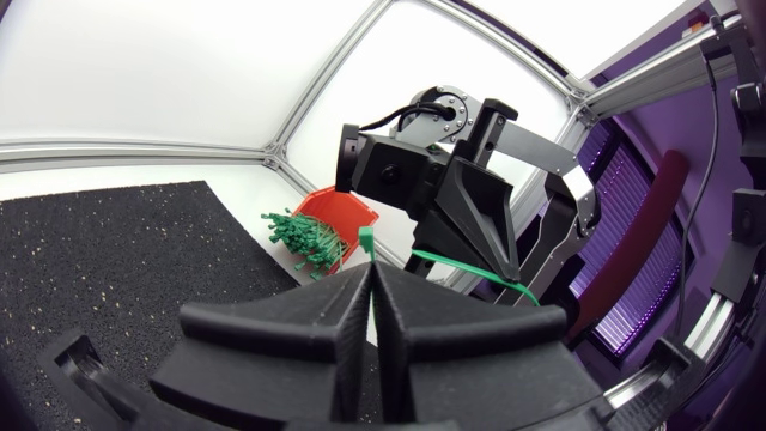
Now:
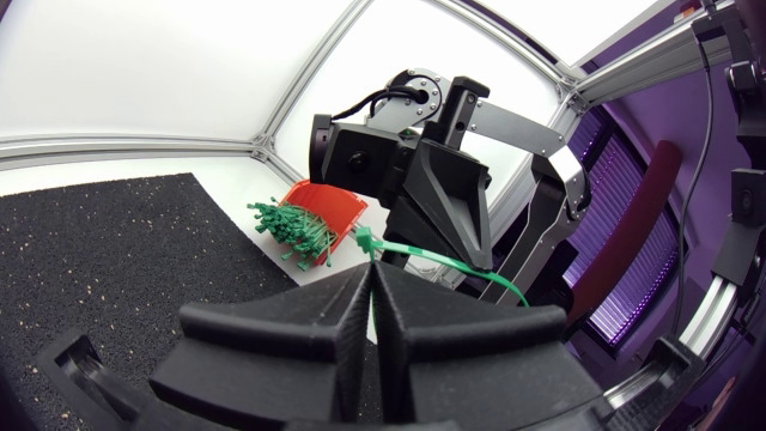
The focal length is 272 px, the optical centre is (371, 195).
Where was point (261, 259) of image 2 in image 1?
[274, 268]
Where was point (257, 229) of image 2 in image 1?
[271, 239]
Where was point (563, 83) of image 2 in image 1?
[572, 96]
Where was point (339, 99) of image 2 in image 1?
[351, 110]
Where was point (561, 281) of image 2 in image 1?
[568, 292]
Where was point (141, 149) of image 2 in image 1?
[154, 155]
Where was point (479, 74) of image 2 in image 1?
[490, 87]
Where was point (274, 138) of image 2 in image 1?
[286, 146]
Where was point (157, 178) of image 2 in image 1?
[170, 186]
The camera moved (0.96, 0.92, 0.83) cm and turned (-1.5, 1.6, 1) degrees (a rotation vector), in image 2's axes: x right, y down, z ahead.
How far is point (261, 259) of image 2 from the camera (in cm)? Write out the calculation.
Match in image 1: (274, 268)
Lens distortion: too large to triangulate
Depth by eye ~ 44.3 cm
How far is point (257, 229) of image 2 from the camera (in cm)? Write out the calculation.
Match in image 1: (271, 239)
Lens distortion: too large to triangulate
Depth by eye ~ 42.9 cm
